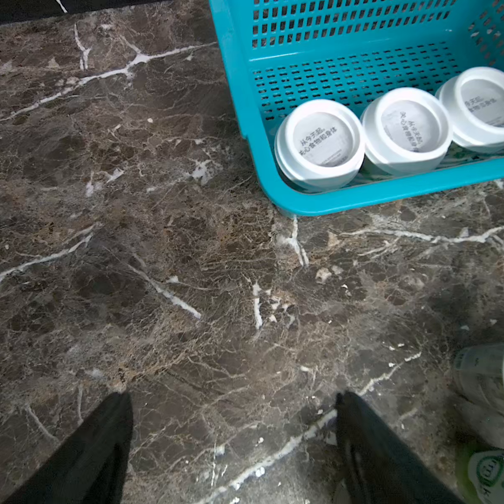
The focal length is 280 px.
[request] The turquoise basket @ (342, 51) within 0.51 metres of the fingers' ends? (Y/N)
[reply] Y
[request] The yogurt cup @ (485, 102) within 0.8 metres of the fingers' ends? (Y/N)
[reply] Y
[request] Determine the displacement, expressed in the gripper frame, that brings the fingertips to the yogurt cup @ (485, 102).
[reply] right by 0.221 metres, up by 0.080 metres and forward by 0.210 metres
